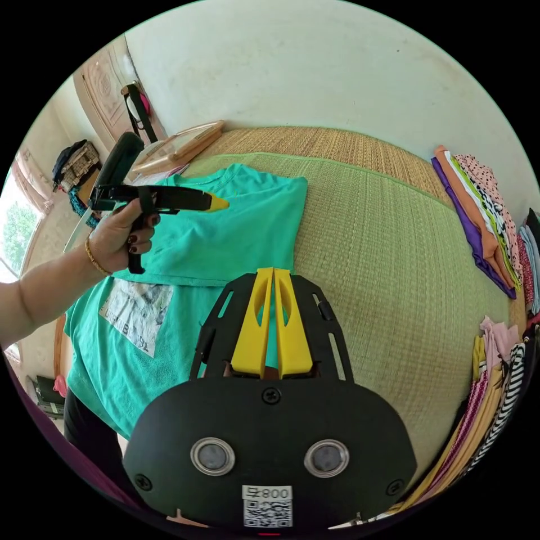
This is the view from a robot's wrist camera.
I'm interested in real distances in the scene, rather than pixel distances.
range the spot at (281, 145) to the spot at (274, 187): 21.2 centimeters.
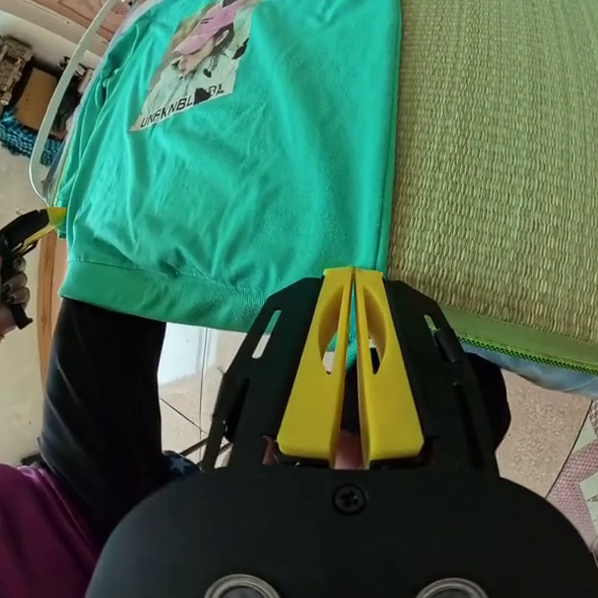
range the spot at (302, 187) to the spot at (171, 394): 127.9 centimeters.
